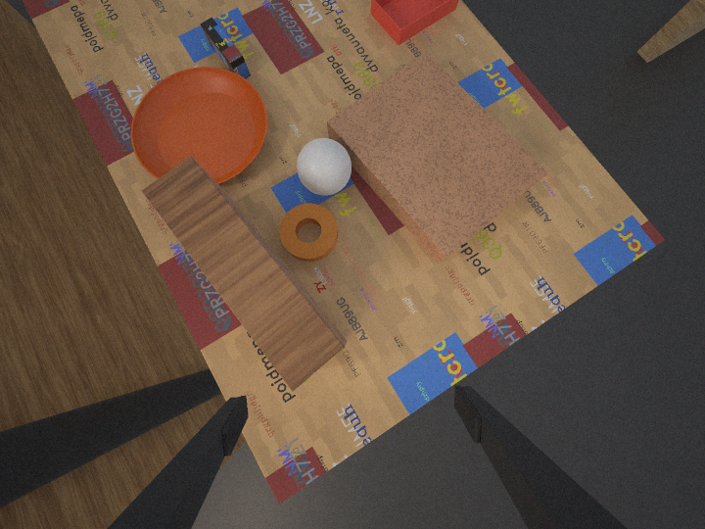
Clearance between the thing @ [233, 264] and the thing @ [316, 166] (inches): 3.1
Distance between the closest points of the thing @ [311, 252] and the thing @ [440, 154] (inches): 2.6
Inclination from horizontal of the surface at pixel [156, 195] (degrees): 0
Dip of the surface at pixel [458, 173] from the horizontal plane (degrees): 0
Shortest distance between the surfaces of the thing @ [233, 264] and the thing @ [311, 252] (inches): 0.5
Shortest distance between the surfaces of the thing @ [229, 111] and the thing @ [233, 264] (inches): 0.7
